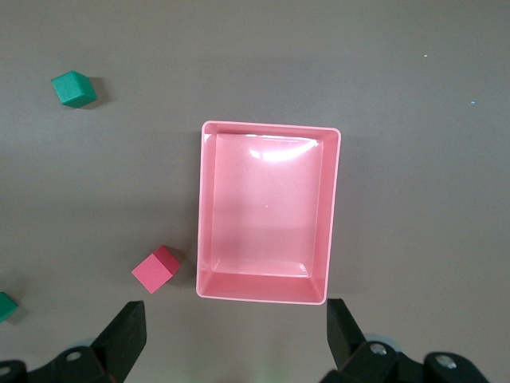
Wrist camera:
**Question:** Point to a pink bin, then give the depth in mm. Don't guess: give "absent" if it isn't shown.
**Answer:** (207, 207), 601mm

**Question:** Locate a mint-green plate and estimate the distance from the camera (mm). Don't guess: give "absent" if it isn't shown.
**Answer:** absent

